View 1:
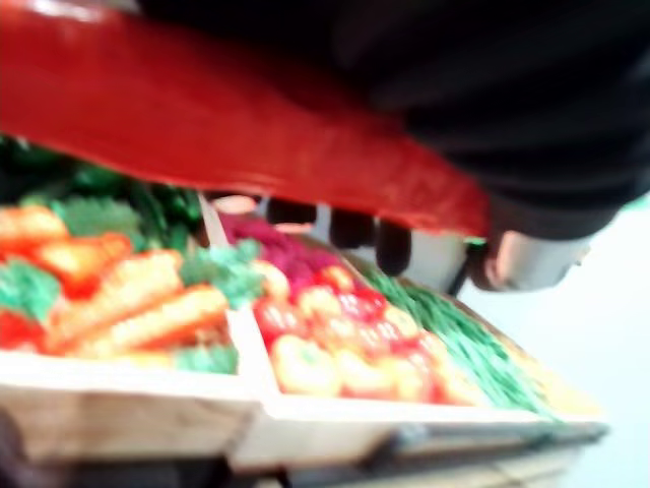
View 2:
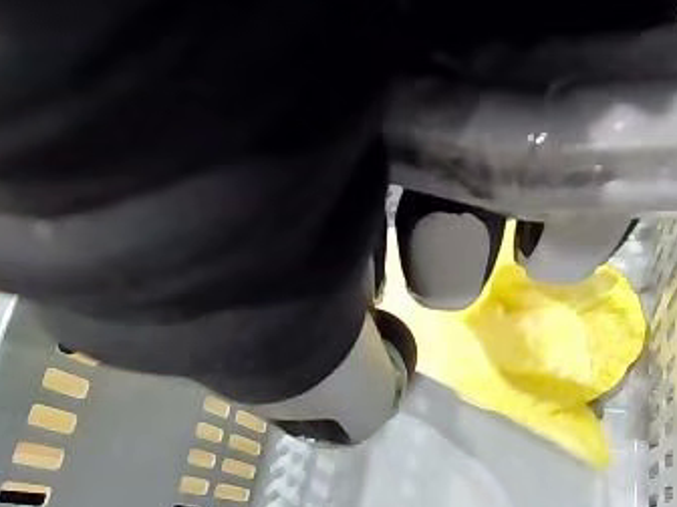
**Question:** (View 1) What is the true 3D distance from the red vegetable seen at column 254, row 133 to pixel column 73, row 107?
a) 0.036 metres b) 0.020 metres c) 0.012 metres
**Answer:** a

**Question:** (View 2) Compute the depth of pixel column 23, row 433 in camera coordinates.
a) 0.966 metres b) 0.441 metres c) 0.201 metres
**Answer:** c

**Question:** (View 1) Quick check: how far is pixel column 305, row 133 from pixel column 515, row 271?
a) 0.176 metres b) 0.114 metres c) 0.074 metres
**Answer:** c

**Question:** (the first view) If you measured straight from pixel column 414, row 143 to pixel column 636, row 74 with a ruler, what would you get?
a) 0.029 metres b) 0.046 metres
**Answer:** b

